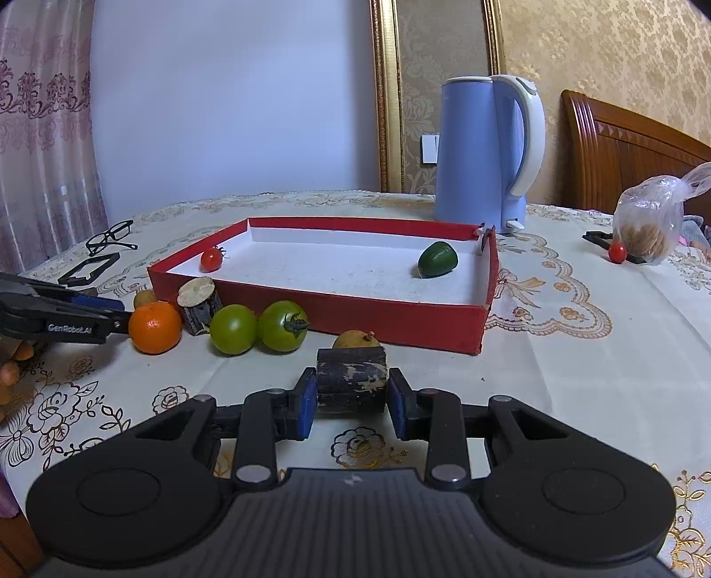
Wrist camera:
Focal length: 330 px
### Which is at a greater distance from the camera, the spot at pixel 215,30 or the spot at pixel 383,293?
the spot at pixel 215,30

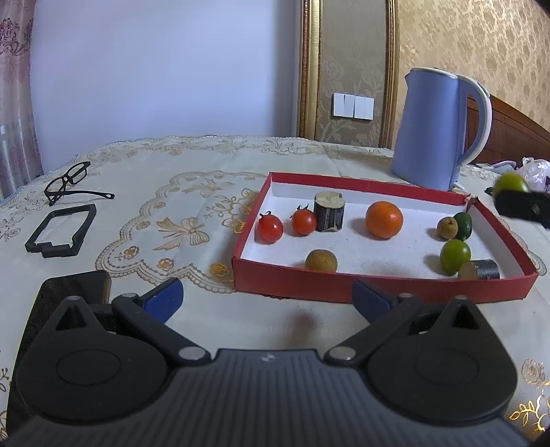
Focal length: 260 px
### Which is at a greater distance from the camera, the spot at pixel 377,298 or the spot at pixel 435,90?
the spot at pixel 435,90

